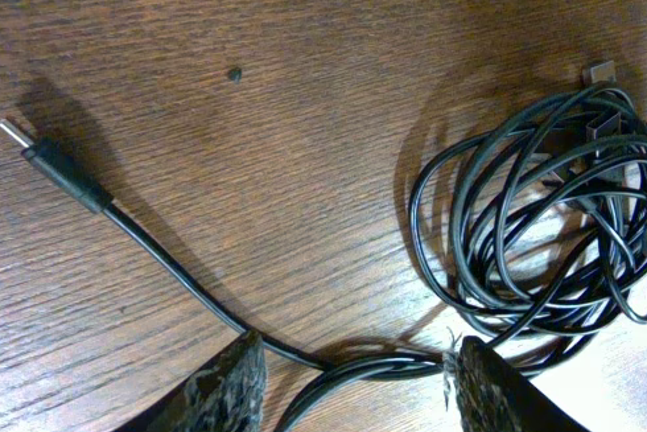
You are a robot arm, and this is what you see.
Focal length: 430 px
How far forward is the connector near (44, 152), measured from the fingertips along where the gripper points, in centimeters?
2.5 cm
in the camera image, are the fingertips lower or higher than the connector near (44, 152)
lower
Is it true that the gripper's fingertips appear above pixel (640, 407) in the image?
yes
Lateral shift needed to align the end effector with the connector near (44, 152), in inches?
left 3.0 in
